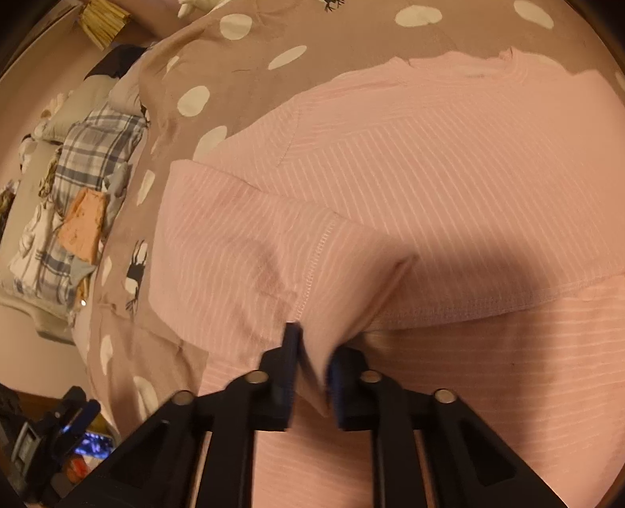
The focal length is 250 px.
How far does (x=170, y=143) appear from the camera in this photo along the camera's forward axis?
0.368 metres

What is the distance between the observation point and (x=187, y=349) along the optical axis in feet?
0.556

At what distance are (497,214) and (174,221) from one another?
0.208 m

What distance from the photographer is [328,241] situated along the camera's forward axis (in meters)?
0.124

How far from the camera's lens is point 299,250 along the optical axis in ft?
0.437

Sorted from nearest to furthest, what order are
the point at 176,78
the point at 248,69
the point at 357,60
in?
the point at 357,60 < the point at 248,69 < the point at 176,78

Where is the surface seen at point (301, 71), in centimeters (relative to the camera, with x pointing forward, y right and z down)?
(24.2, -1.3, -22.6)

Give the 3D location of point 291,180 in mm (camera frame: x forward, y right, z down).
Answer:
(167, -14, -51)

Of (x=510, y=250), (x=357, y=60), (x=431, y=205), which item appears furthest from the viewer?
(x=357, y=60)

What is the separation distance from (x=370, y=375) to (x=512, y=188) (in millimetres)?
113

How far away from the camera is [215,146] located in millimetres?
262

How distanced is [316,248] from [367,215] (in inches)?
1.29

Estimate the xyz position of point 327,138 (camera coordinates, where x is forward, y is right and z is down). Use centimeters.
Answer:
(16.9, 1.1, -8.6)

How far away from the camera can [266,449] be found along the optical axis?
0.107 meters

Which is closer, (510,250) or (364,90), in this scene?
(510,250)

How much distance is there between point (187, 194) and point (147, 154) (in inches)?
18.95

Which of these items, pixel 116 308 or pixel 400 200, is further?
pixel 116 308

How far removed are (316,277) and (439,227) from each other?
0.065 metres

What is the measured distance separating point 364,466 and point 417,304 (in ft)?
0.276

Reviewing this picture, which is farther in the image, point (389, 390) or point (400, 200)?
point (400, 200)

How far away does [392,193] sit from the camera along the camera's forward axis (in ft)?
0.412

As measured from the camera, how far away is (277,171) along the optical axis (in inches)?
6.99

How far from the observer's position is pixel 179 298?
0.153 metres
